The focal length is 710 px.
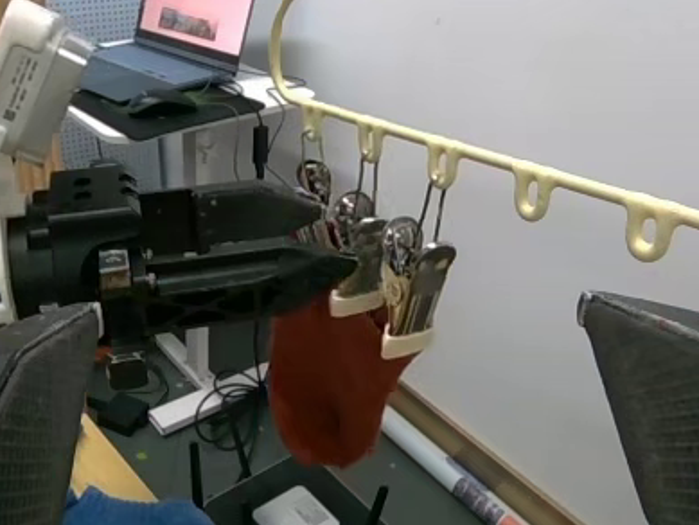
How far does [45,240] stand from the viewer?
20.4 cm

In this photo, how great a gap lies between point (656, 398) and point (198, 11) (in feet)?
4.424

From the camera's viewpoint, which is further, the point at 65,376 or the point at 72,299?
the point at 72,299

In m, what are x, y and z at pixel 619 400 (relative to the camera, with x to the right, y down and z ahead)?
(0.037, 0.019, 0.100)

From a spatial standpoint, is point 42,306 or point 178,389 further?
point 178,389

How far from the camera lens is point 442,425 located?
1354 millimetres

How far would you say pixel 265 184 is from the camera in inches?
10.15

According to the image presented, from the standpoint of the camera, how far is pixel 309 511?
1101 mm

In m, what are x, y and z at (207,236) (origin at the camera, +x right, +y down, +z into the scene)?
(-0.051, -0.009, 0.244)

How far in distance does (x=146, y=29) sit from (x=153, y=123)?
49.8cm

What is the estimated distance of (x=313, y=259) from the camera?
22.3 cm

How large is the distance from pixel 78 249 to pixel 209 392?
3.748ft

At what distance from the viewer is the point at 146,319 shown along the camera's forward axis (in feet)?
0.692

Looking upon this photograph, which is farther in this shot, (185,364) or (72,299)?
(185,364)

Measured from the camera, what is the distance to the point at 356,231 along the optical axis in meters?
0.244

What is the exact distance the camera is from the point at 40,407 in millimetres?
78

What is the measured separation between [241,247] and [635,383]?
0.146 metres

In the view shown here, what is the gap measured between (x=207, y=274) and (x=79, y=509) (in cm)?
22.5

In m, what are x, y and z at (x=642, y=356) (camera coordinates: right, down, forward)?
(0.037, 0.012, 0.094)

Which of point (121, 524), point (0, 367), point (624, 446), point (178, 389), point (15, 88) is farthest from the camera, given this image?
point (178, 389)

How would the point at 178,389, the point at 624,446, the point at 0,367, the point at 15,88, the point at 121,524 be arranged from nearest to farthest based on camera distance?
the point at 0,367 < the point at 624,446 < the point at 15,88 < the point at 121,524 < the point at 178,389

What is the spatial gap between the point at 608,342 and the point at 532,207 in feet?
0.341

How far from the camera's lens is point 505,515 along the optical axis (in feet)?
4.073
